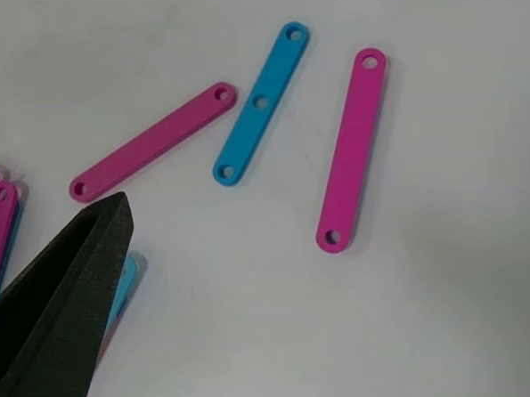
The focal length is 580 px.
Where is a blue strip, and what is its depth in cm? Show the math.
Location: (259, 107)
Opposite edges: (221, 184), (300, 24)
Size in pixels = sqrt((300 - 221)^2 + (184 - 24)^2) = 178 px
Physical size ≈ 12.0 cm
Depth = focal length * physical size / size in pixels = 580 * 12.0 / 178 = 39.1 cm
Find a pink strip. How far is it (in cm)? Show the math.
Location: (196, 113)
Opposite edges: (72, 196), (233, 88)
Size in pixels = sqrt((233 - 72)^2 + (196 - 88)^2) = 194 px
Physical size ≈ 13.1 cm
Depth = focal length * physical size / size in pixels = 580 * 13.1 / 194 = 39.2 cm
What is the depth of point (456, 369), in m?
0.331
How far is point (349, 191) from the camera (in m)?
0.352
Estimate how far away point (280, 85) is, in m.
0.378
